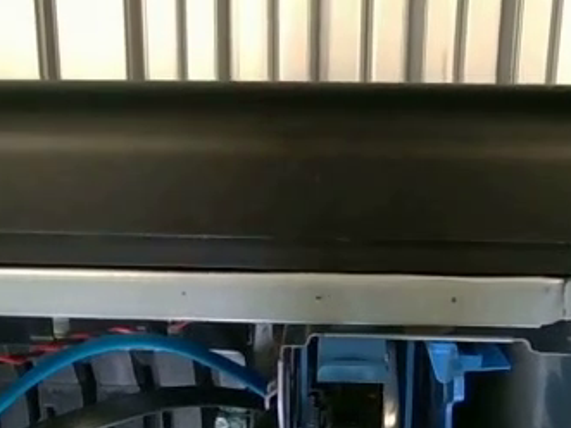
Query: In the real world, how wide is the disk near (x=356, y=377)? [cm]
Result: 1.0 cm
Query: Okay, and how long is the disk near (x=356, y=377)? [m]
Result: 0.016 m
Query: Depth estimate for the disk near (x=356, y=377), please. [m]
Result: 0.156 m
